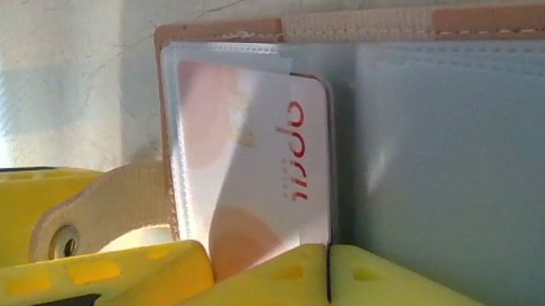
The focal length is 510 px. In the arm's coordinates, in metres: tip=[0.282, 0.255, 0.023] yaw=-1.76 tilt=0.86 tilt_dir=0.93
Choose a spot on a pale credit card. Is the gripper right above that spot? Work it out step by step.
Pale credit card: at (252, 164)
Spot straight below the gripper: (366, 255)
Offset right in the picture ≈ -0.025 m
Offset up in the picture ≈ 0.016 m
Picture right, in the arm's axes = (cos(yaw), sin(yaw)) = (cos(-1.76), sin(-1.76)) = (-0.188, -0.982)
Picture up, in the arm's axes = (-sin(yaw), cos(yaw)) = (0.982, -0.188)
Move = offset right · picture right + offset up · picture up = -0.025 · (-0.188, -0.982) + 0.016 · (0.982, -0.188) = (0.020, 0.022) m
New position = tip + move = (0.282, 0.255) + (0.020, 0.022) = (0.302, 0.277) m
Length of the move = √(0.020² + 0.022²) = 0.030 m
Lined up (within 0.02 m)? 0.030 ≥ 0.02, so no
